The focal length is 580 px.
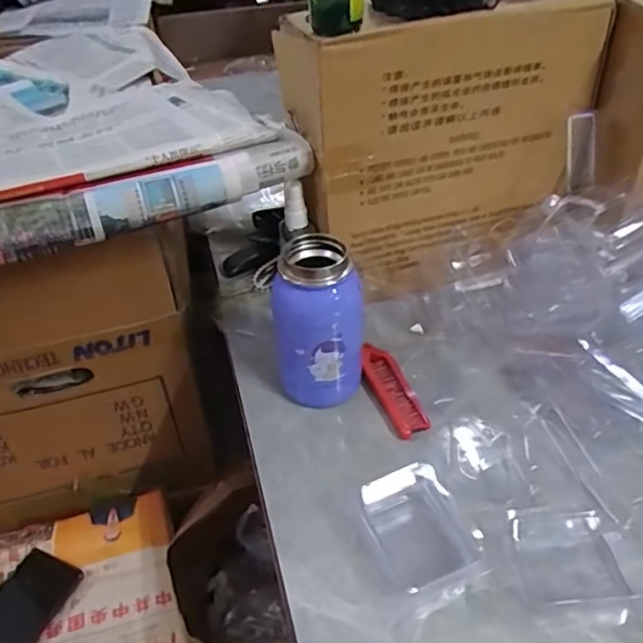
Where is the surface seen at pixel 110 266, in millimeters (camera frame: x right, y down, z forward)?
(-212, -55, 590)

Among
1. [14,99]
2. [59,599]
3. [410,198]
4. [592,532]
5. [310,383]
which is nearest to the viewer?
[592,532]

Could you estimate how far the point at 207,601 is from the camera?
0.781 m

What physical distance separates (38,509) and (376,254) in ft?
1.866

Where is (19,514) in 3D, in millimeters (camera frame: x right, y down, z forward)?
(-403, 258, 781)

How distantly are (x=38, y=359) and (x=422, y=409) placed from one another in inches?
16.29

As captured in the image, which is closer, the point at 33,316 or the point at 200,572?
the point at 33,316

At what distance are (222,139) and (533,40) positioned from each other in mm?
291

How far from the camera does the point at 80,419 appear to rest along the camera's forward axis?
704 mm

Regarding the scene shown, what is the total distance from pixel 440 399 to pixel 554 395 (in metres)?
0.094

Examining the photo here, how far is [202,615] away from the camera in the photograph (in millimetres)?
776

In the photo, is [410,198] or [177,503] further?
[177,503]

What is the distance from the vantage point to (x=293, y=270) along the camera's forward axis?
45.1cm

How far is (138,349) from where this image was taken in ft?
2.186

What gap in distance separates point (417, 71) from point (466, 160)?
110 millimetres

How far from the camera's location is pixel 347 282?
18.06 inches

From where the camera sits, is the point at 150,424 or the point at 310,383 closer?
the point at 310,383

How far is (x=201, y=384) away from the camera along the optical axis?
0.770 metres

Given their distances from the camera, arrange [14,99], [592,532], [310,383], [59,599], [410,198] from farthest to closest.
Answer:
[14,99] > [59,599] > [410,198] > [310,383] > [592,532]

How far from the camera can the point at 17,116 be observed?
76.3 cm

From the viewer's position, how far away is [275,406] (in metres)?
0.531

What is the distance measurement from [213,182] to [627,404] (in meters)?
0.396

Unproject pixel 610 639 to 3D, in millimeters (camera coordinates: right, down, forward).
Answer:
(180, 198, 365)
